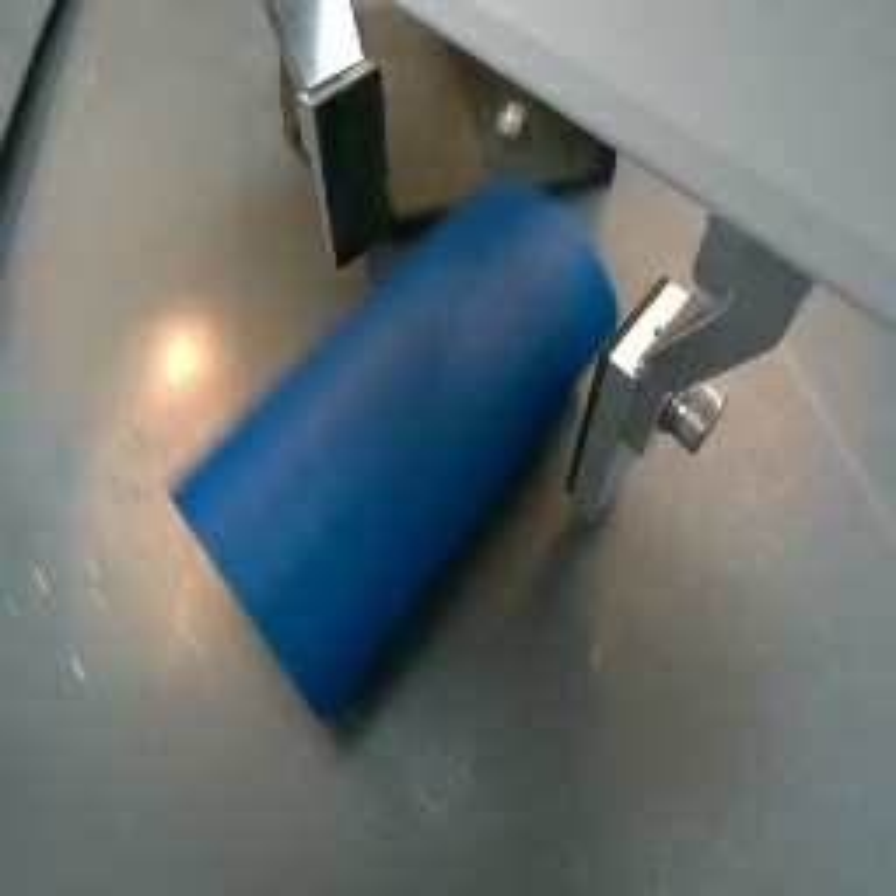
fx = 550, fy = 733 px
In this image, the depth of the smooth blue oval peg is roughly 10.2 cm.
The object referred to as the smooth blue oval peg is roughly 9.7 cm long.
